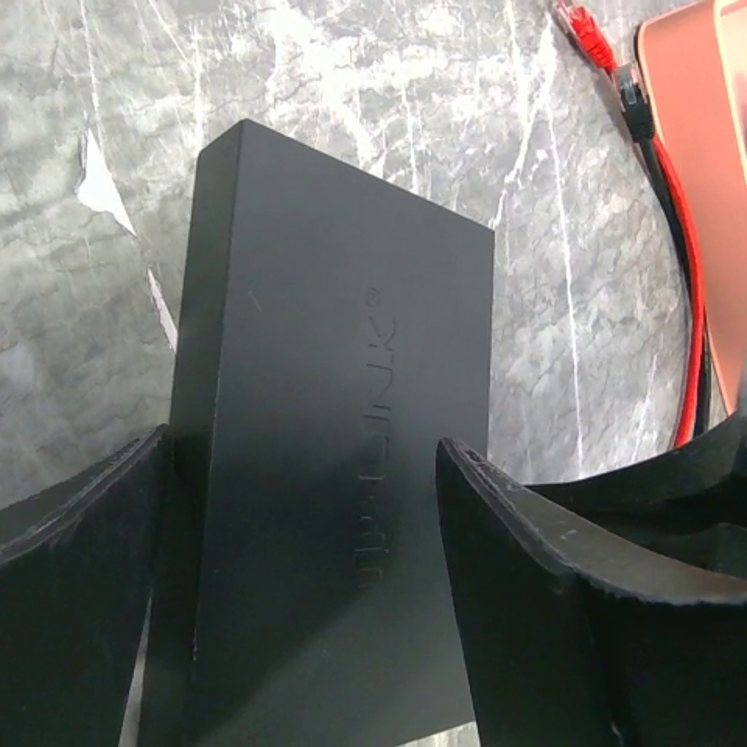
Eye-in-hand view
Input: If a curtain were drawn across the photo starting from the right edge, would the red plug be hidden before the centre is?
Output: yes
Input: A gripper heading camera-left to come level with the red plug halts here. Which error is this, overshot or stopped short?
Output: overshot
